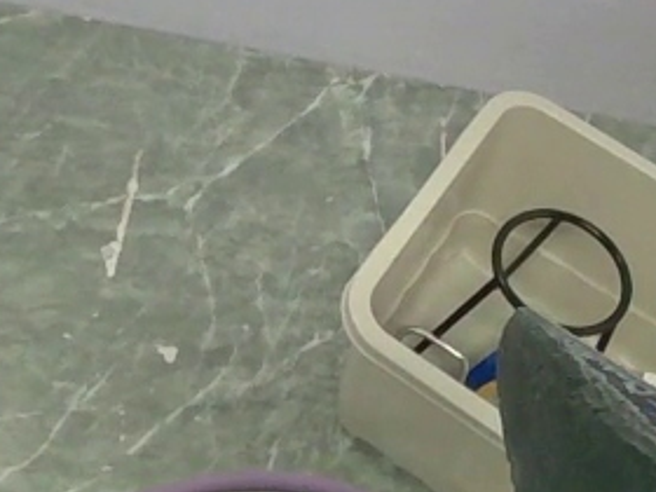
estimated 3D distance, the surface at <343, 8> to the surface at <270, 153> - 5 in.
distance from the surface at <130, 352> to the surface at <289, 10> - 11 in.
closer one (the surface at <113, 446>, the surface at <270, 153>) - The surface at <113, 446>.
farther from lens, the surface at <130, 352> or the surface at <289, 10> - The surface at <289, 10>.
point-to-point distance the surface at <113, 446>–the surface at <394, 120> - 13 in.
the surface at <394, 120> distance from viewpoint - 31 in.
